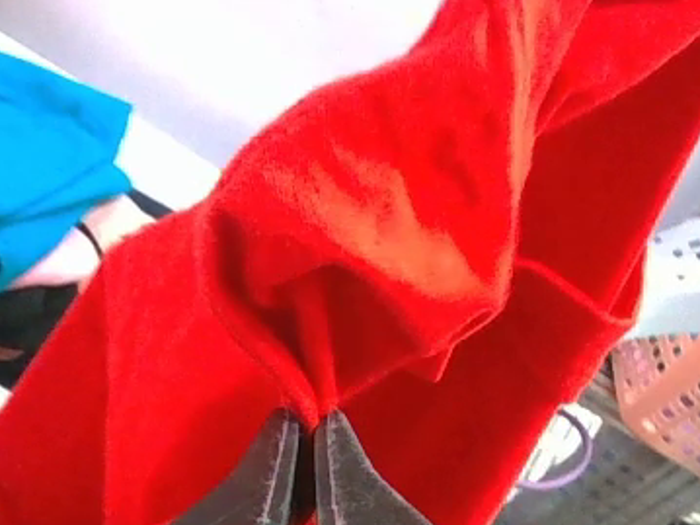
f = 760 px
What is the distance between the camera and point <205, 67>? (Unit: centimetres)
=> 77.8
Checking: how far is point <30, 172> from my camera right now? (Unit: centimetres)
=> 44.7
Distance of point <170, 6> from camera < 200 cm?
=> yes
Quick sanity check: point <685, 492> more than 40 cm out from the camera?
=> yes
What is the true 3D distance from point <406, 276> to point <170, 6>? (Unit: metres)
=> 0.697
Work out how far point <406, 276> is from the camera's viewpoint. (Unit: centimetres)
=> 12.7
